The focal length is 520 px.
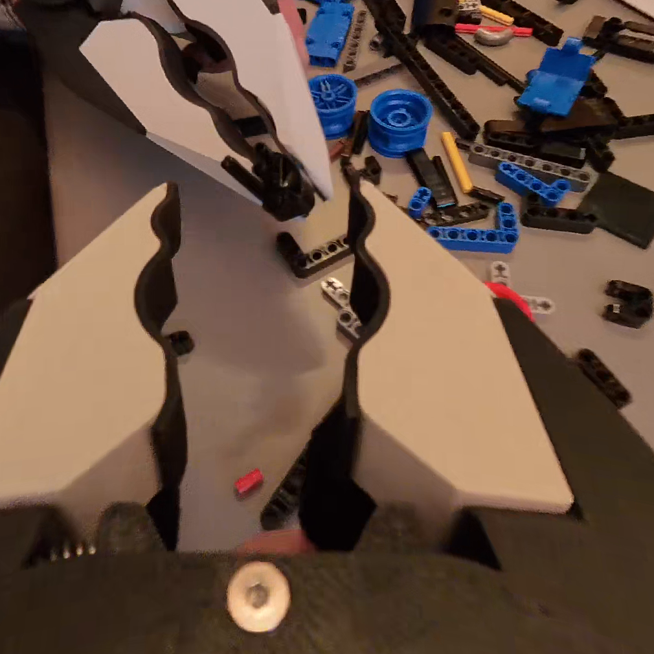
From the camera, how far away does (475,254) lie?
0.798 ft

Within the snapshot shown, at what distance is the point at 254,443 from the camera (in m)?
0.208

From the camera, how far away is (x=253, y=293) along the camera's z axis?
0.234 metres

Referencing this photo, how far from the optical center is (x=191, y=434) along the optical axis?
20.8cm

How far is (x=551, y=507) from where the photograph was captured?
7.0 cm

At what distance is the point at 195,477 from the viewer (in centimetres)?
20.2

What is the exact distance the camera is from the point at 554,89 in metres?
0.274

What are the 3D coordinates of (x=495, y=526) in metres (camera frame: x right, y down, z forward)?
(0.018, 0.021, 0.067)

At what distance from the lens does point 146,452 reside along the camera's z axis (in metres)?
0.070

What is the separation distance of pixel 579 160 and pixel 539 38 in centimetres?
10.4

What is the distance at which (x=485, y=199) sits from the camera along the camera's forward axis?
0.831 feet

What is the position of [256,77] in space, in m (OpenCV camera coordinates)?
(-0.024, -0.085, 0.163)

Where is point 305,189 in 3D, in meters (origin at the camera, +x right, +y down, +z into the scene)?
(-0.008, -0.045, 0.162)
